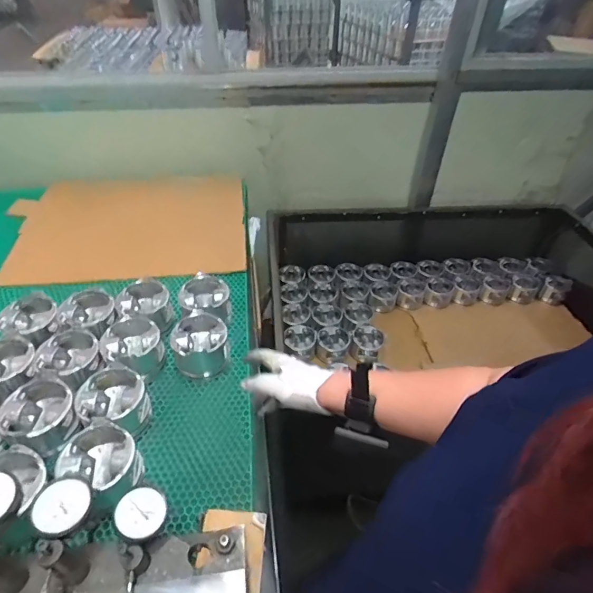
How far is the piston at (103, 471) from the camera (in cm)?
58.1
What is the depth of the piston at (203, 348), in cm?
75.3
